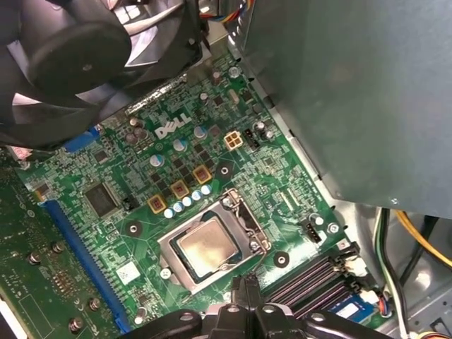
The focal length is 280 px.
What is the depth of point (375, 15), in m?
0.084
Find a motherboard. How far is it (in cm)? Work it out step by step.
Location: (191, 194)
Opposite edges: (82, 266), (291, 145)
Apparent span = sqrt((291 - 82)^2 + (266 - 145)^2) = 241 px
Real span: about 16.5 cm
Depth = focal length * real span / apparent span = 280 * 16.5 / 241 = 19.2 cm
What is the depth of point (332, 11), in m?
0.100
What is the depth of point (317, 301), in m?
0.193
